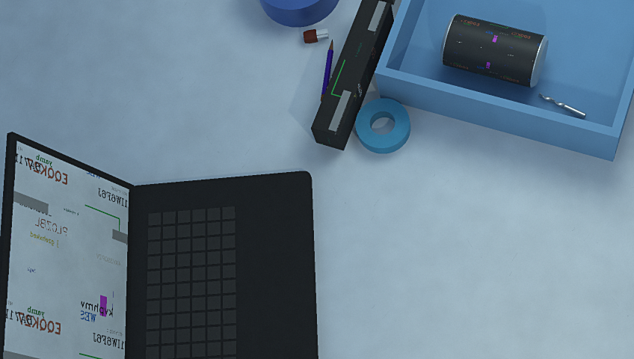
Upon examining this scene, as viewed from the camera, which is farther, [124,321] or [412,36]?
[412,36]

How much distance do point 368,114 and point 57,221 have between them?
0.406m

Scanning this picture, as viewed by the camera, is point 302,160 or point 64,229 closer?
point 64,229

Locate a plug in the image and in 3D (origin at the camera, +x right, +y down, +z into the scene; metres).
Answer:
(315, 35), at (-0.002, -0.188, 1.533)

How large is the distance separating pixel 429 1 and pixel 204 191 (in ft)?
1.267

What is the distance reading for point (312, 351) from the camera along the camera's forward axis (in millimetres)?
1384

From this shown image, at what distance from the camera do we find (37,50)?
160.2 cm

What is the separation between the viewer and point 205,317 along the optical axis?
141.8 cm

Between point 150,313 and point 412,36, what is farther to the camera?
point 412,36

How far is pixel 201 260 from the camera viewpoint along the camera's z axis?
4.737 ft

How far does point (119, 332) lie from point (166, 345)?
58mm

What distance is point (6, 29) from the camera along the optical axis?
5.321ft

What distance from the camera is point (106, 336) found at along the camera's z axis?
4.550 feet

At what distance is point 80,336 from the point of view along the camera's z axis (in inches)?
53.08

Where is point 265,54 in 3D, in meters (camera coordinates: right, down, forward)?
(-0.068, -0.164, 1.548)

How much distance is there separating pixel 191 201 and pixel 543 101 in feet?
1.500

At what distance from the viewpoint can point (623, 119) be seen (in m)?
1.363

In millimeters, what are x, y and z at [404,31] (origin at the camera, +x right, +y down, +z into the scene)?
(111, -186, 1477)

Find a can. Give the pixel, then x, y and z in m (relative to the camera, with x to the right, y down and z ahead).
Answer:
(493, 50), at (0.215, -0.157, 1.429)
